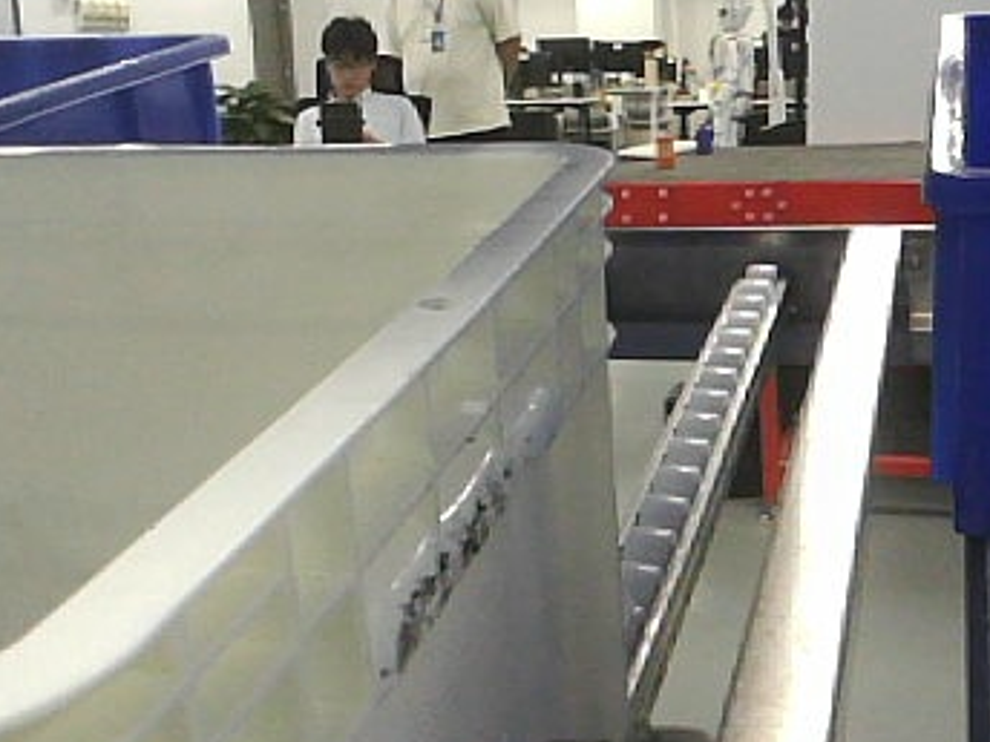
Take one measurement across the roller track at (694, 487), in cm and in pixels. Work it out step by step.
True size ~ 4.0 cm
Opposite edges: (649, 472), (720, 496)
Size in the image = sqrt((720 - 649)**2 + (496 - 472)**2) = 75 px
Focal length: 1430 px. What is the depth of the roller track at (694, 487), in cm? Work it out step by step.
Depth = focal length * true size / size in the image = 1430 * 4.0 / 75 = 76.3 cm
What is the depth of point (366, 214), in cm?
40.7
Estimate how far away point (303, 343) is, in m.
0.426
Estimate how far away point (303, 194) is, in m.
0.408
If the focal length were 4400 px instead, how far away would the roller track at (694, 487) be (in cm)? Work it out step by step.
Depth = focal length * true size / size in the image = 4400 * 4.0 / 75 = 234.7 cm
